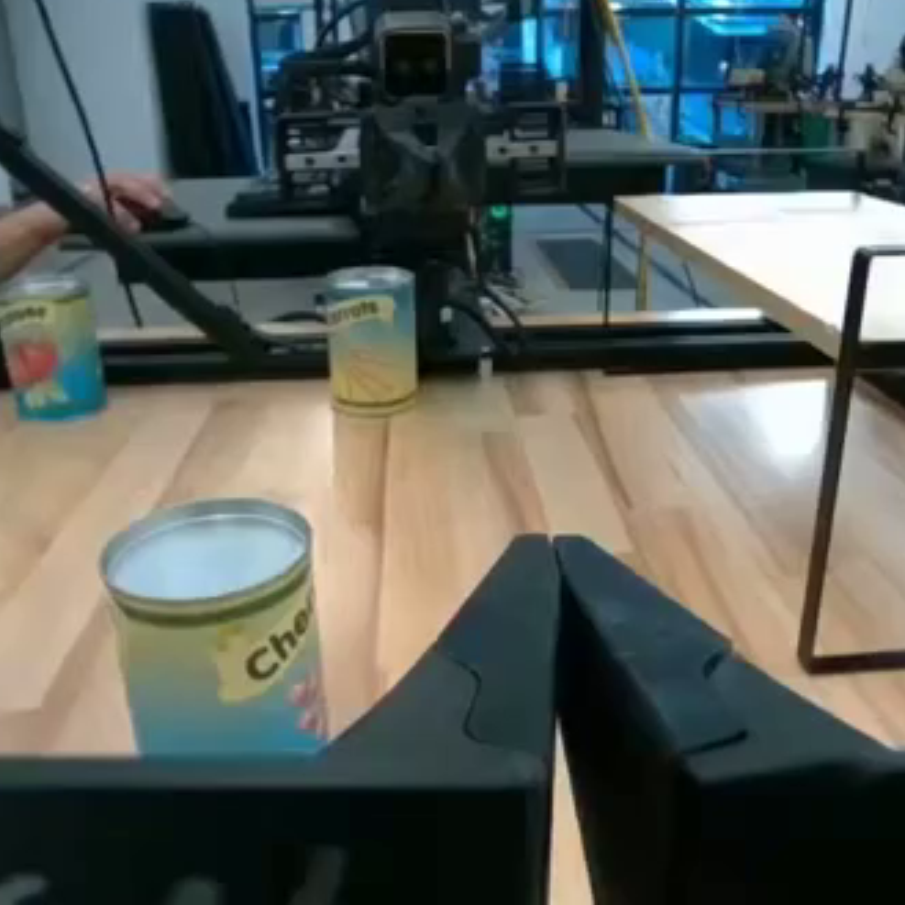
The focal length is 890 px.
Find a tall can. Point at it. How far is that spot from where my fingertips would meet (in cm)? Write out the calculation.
Where the fingertips would meet: at (560, 569), depth ≈ 10.9 cm
Tall can: at (375, 353), depth ≈ 65.1 cm
Ahead = object depth - fingertip depth = 65.1 - 10.9 = 54.2 cm
Right of the fingertips ≈ -8.3 cm
Down from the fingertips ≈ -6.6 cm
Straight-line distance = √(ahead² + right² + down²) = √(54.2² + (-8.3)² + (-6.6)²) = 55.2 cm
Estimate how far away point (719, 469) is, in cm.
57.0
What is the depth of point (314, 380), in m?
0.740
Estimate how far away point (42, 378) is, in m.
0.652
